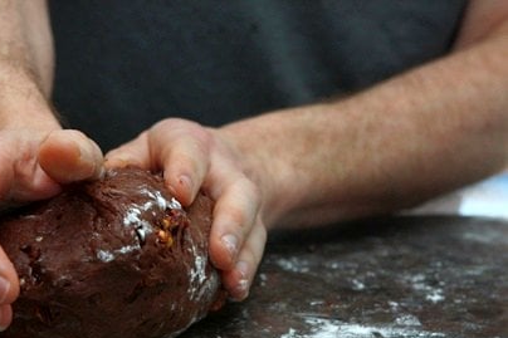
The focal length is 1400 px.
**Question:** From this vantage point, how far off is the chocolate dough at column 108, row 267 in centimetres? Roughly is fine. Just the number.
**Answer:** 105

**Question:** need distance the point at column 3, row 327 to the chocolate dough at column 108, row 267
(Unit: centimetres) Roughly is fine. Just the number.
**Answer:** 9

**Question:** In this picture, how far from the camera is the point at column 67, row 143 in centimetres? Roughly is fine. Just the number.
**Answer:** 103

